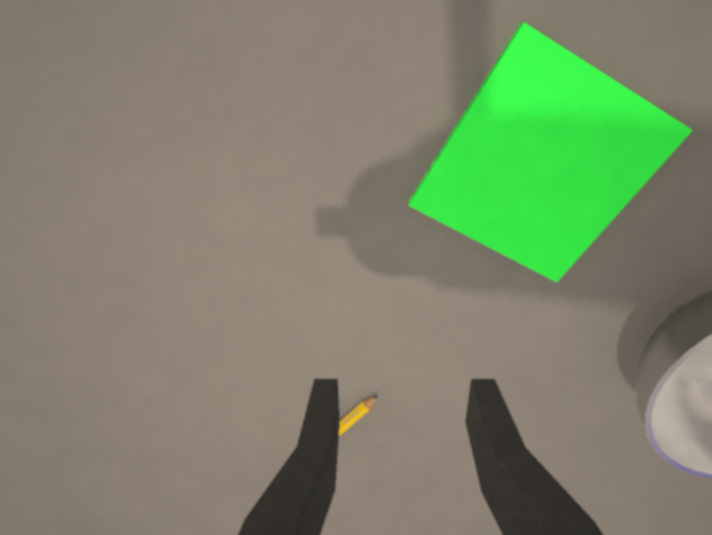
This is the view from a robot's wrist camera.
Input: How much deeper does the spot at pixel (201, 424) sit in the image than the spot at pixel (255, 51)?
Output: It's 11.9cm farther away.
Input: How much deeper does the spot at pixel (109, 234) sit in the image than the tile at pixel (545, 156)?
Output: It's 3.8cm farther away.
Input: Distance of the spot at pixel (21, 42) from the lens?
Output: It's about 20.3cm away.
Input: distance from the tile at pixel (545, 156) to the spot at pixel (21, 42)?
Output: Roughly 23.1cm in a straight line.
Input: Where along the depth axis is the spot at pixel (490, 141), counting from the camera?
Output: Roughly 20.9cm from the viewpoint.
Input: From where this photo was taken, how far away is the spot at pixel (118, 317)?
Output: Approximately 27.7cm.
